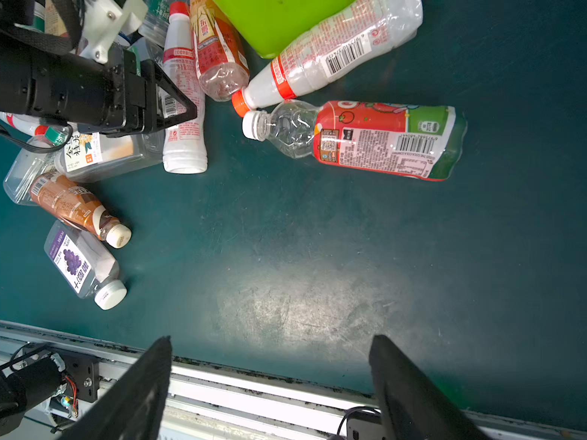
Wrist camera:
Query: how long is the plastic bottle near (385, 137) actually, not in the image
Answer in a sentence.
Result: My estimate is 0.208 metres.
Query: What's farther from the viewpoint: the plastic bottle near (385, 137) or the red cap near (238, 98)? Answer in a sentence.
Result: The red cap is the farther one.
